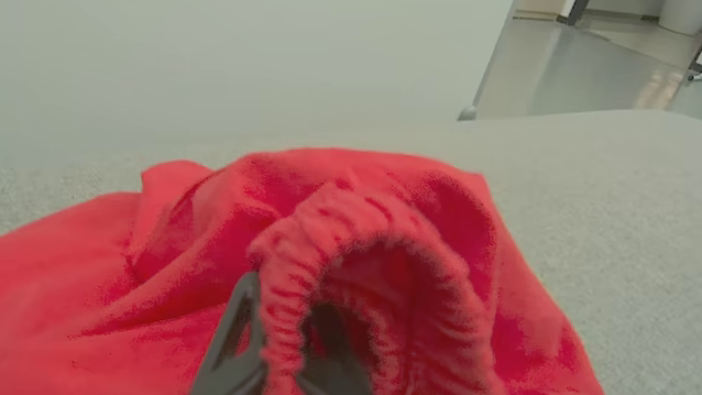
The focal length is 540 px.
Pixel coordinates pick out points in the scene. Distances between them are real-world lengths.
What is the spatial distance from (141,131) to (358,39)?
13.74 inches

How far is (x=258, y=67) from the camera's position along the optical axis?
0.75 metres

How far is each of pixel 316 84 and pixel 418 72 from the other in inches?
8.24

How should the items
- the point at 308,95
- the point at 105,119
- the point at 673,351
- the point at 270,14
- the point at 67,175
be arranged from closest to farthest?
1. the point at 673,351
2. the point at 67,175
3. the point at 105,119
4. the point at 270,14
5. the point at 308,95

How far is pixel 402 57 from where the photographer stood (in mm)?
914

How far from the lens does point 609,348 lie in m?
0.28

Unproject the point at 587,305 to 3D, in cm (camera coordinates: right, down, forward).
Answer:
(12.8, 6.0, 30.9)

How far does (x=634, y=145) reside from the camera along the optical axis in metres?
0.60

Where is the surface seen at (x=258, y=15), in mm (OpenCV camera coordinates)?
(-119, -228, 711)

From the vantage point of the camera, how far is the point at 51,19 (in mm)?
551

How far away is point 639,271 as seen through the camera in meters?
0.36

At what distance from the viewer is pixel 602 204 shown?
44.2cm

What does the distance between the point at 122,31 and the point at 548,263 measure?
1.685 ft

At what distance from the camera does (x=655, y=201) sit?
472 millimetres

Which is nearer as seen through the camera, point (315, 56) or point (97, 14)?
point (97, 14)

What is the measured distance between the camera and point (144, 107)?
663mm

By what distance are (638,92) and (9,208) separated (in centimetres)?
291.6

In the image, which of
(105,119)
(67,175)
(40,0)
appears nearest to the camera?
(67,175)

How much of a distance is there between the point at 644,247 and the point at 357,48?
550 mm

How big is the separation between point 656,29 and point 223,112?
4460 mm

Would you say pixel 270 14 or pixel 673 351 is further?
pixel 270 14

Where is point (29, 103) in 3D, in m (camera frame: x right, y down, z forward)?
(-0.356, -0.108, 0.570)
